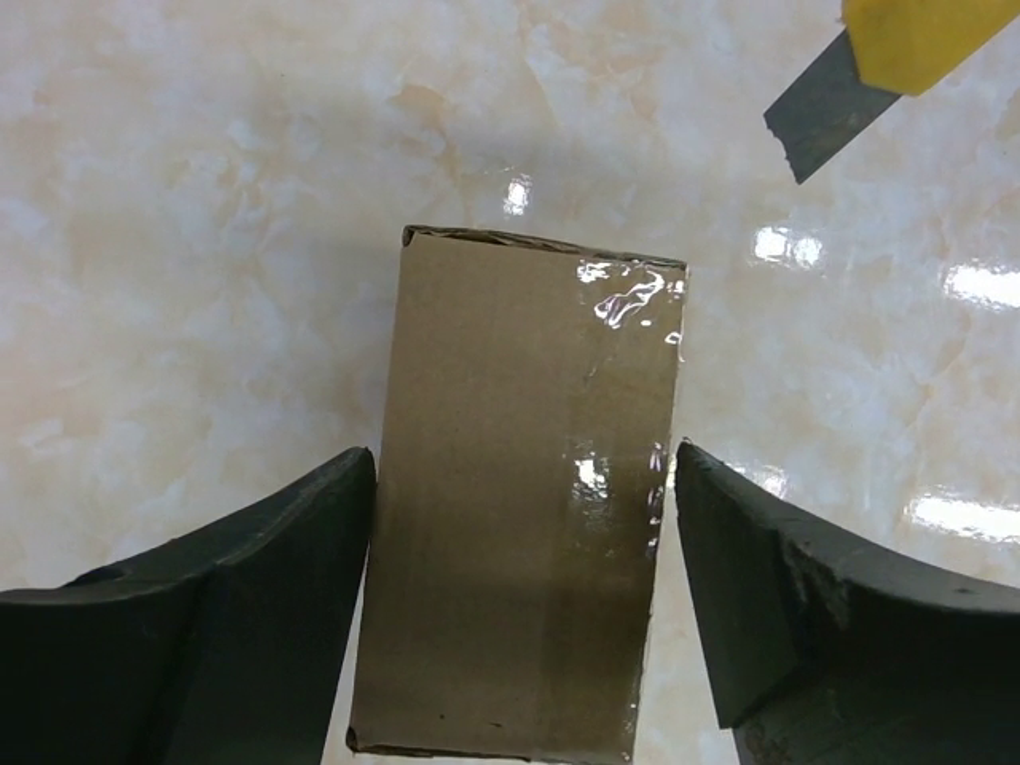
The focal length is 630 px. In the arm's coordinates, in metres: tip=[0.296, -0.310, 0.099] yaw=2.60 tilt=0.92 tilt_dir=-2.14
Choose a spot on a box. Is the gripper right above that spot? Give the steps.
Box: at (526, 526)
Spot straight below the gripper: (522, 463)
Gap right in the image ≈ 0.001 m
Gap up in the image ≈ -0.011 m
Image right, in the arm's axes = (cos(yaw), sin(yaw)) = (cos(2.60), sin(2.60)) = (-0.857, 0.516)
Image up, in the arm's axes = (-sin(yaw), cos(yaw)) = (-0.516, -0.857)
Move = gap right * image right + gap up * image up = 0.001 * (-0.857, 0.516) + (-0.011) * (-0.516, -0.857) = (0.005, 0.010) m
New position = tip + move = (0.296, -0.310) + (0.005, 0.010) = (0.301, -0.300) m
Length of the move = sqrt(0.005^2 + 0.010^2) = 0.011 m
Lined up (within 0.02 m)? 0.011 < 0.02, so yes
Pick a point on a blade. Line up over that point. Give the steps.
Blade: at (821, 115)
Spot straight below the gripper: (522, 463)
Gap right in the image ≈ 0.048 m
Gap up in the image ≈ 0.062 m
Image right, in the arm's axes = (cos(yaw), sin(yaw)) = (cos(2.60), sin(2.60)) = (-0.857, 0.516)
Image up, in the arm's axes = (-sin(yaw), cos(yaw)) = (-0.516, -0.857)
Move = gap right * image right + gap up * image up = 0.048 * (-0.857, 0.516) + 0.062 * (-0.516, -0.857) = (-0.073, -0.028) m
New position = tip + move = (0.296, -0.310) + (-0.073, -0.028) = (0.223, -0.338) m
Length of the move = sqrt((-0.073)^2 + (-0.028)^2) = 0.078 m
Lined up before moving (within 0.02 m)? 0.078 >= 0.02, so no
